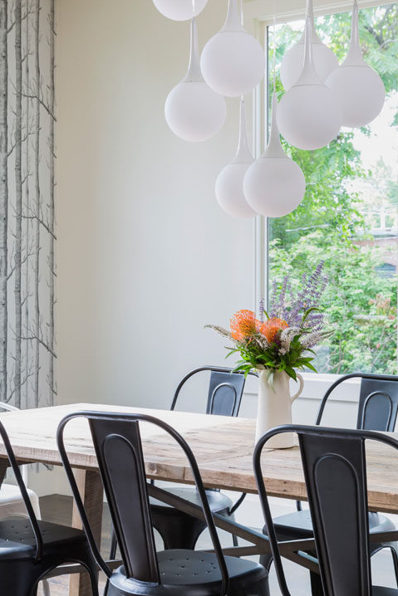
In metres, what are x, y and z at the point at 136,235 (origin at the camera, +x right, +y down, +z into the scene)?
(-0.34, -0.34, 5.21)

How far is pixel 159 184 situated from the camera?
5090mm

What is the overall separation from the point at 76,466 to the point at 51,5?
359cm

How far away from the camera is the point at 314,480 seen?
1.98 meters

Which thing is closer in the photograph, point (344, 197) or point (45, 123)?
point (344, 197)

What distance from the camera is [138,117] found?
5.18 metres

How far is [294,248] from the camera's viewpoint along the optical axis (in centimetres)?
468

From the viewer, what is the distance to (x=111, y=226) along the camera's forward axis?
17.5 feet

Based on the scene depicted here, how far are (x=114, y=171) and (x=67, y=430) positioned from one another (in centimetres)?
250

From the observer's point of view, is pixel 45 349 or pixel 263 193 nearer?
pixel 263 193

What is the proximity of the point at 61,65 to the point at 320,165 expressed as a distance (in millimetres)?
1846

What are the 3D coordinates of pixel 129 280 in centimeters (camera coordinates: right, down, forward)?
(-38, -9, 524)

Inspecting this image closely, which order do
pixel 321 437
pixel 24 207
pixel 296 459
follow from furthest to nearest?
pixel 24 207, pixel 296 459, pixel 321 437

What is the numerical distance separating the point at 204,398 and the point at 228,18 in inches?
97.6

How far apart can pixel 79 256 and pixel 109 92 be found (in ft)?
3.10

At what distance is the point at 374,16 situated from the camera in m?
4.36

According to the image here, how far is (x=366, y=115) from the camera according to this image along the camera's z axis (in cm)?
272

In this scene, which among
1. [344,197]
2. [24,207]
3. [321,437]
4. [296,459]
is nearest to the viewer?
[321,437]

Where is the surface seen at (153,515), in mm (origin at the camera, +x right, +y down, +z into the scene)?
(-154, 732, 3206)

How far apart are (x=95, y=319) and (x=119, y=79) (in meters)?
1.35

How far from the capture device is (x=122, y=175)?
526 centimetres

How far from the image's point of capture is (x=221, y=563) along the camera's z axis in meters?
2.29

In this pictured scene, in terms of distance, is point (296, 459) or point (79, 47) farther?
point (79, 47)
